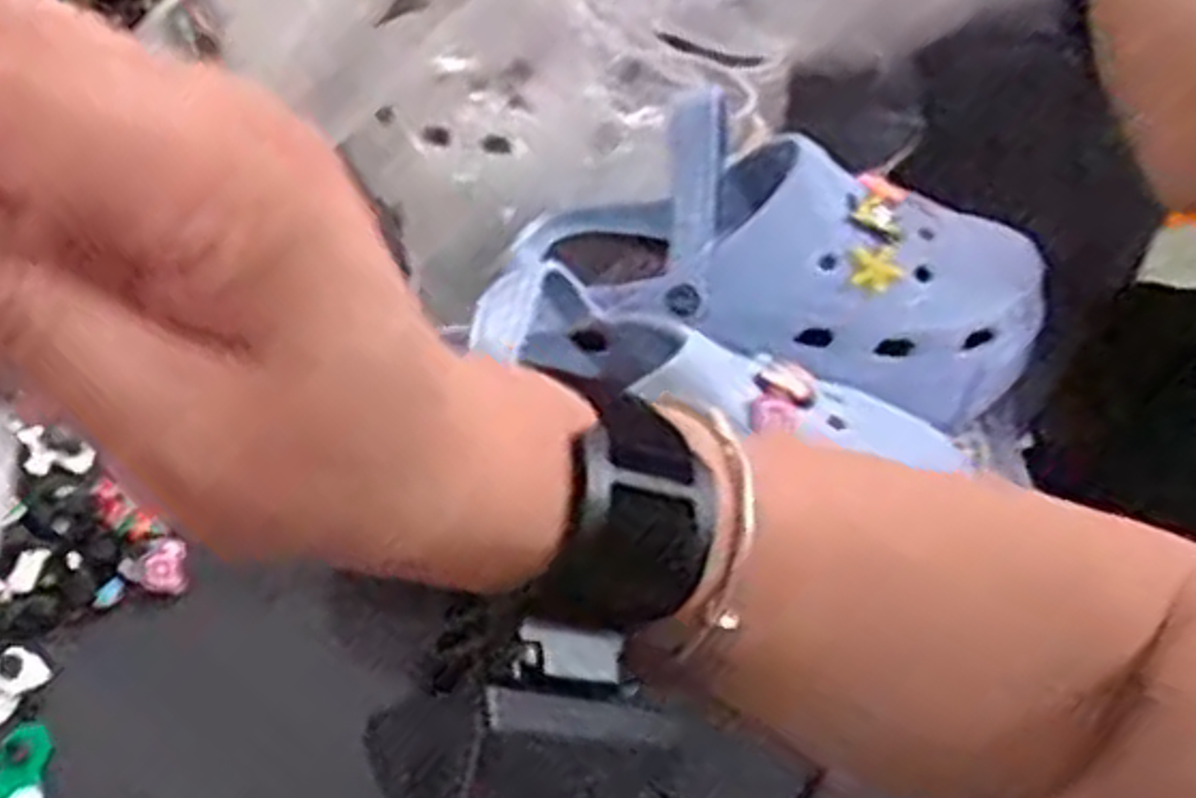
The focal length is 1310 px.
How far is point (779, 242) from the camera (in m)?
0.59
